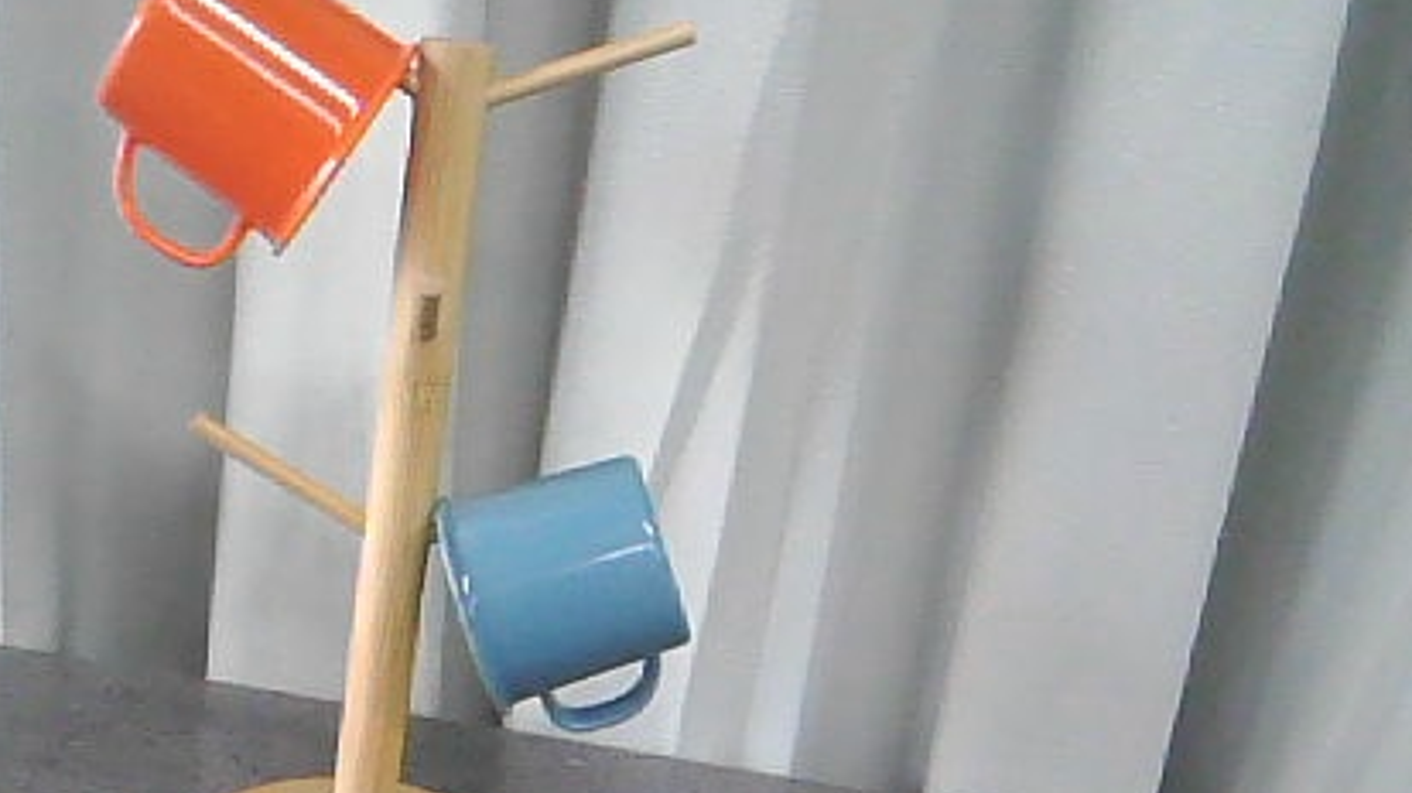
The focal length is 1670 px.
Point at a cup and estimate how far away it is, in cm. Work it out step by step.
Location: (565, 589)
Edge pixels: (465, 631), (672, 569)
Apparent size = √((672 − 465)² + (631 − 569)²) = 216 px
Actual size ≈ 6.8 cm
Distance = focal length × actual size ÷ apparent size = 1670 × 6.8 ÷ 216 = 52.6 cm
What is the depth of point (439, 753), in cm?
69.2
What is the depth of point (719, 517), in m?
0.673
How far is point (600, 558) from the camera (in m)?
0.519
